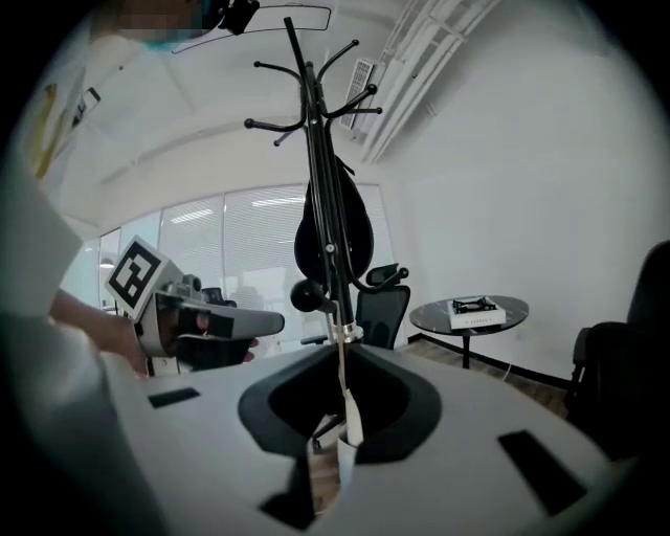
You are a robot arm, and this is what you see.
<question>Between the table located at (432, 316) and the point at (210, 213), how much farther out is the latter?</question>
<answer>Approx. 73 centimetres</answer>
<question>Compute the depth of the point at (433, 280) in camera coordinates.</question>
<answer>Approx. 173 centimetres</answer>
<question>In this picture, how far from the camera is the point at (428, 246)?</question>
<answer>Approx. 176 centimetres</answer>
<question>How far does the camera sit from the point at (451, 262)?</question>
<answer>Approx. 146 centimetres</answer>
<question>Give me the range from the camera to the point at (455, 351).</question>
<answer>Approx. 150 centimetres</answer>
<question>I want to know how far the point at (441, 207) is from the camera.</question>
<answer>Approx. 149 centimetres</answer>
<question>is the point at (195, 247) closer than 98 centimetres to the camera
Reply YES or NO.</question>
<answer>NO</answer>
